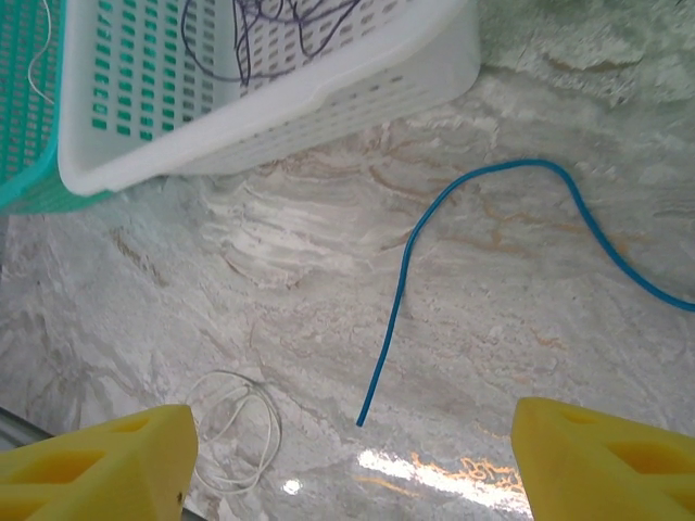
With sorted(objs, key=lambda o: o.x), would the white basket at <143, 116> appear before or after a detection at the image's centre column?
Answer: before
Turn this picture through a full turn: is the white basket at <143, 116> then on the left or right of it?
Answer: left
